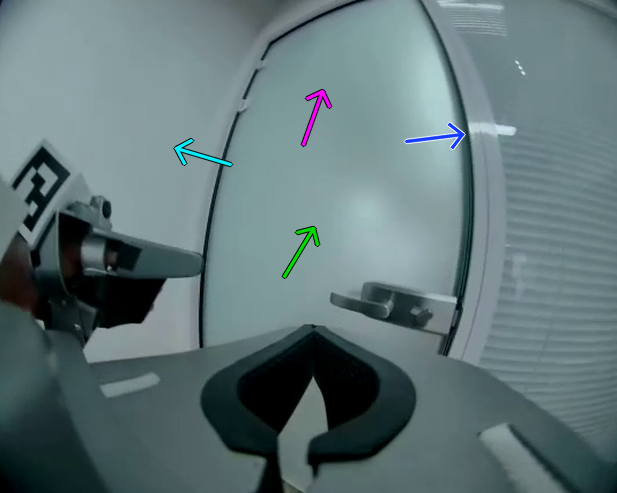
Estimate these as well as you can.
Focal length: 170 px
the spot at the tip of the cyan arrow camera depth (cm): 67.6
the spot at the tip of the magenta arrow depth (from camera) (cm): 44.2
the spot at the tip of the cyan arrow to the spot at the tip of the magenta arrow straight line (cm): 73.3
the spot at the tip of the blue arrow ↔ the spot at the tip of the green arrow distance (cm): 38.5
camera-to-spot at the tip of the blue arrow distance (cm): 23.2
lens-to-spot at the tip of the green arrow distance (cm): 42.3
